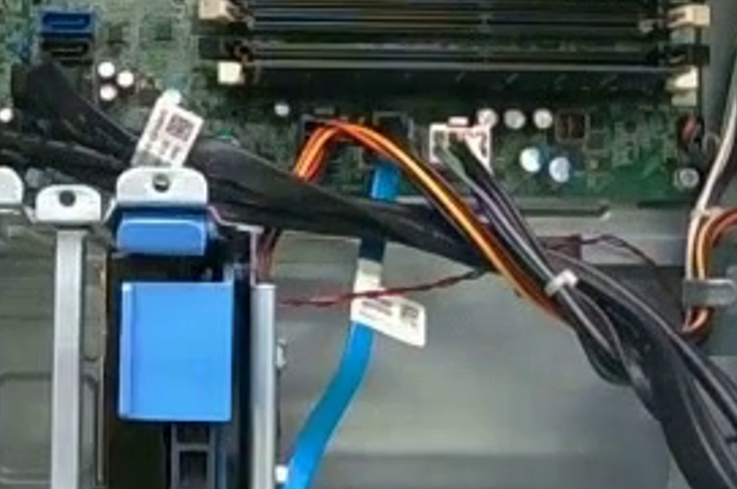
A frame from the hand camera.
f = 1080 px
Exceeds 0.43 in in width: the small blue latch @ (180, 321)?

Yep.

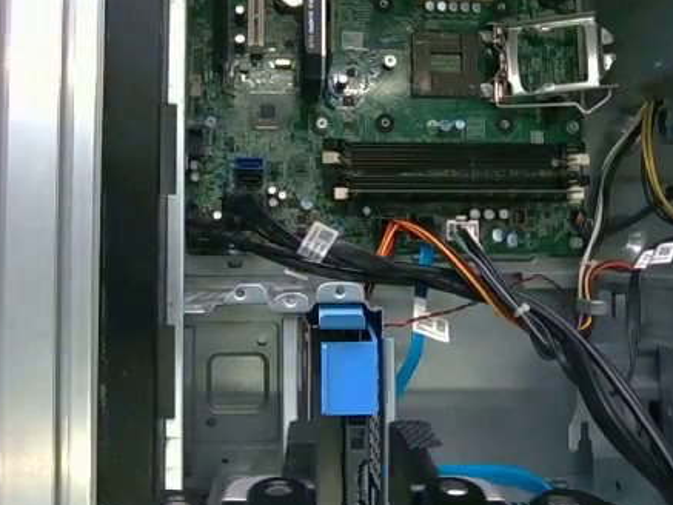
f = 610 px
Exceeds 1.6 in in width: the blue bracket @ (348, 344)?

Nope.

